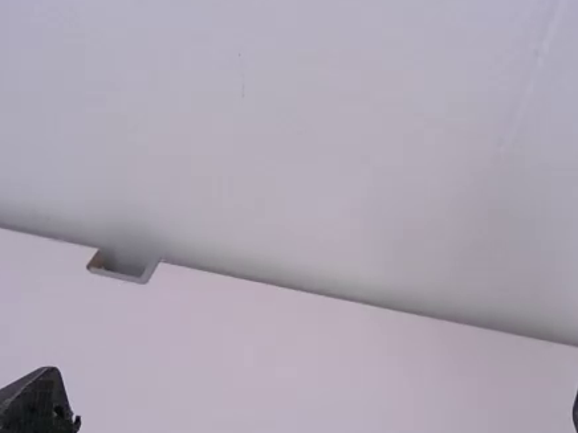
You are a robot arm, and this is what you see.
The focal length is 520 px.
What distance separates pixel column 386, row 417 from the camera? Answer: Depth: 42.1 centimeters.
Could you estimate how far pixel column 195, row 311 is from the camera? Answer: Roughly 49.1 centimeters.
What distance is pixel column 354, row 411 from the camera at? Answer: It's roughly 42.5 centimeters from the lens.
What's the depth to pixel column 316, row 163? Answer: About 44.1 centimeters from the camera.
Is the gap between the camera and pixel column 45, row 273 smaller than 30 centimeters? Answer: no
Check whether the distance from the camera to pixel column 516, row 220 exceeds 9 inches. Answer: yes
